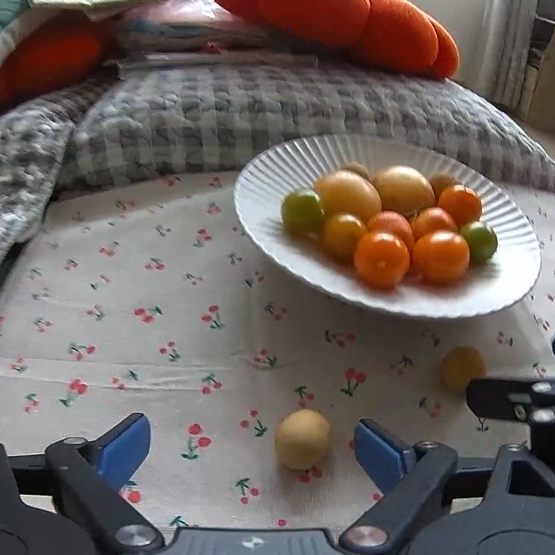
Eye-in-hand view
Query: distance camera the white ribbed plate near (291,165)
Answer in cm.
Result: 28.1
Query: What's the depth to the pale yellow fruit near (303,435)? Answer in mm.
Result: 163
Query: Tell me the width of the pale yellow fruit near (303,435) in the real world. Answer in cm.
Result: 2.7
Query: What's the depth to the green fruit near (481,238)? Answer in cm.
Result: 21.0
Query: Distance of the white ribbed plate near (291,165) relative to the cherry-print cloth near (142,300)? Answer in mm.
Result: 152
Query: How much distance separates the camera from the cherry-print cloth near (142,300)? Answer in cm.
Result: 24.3
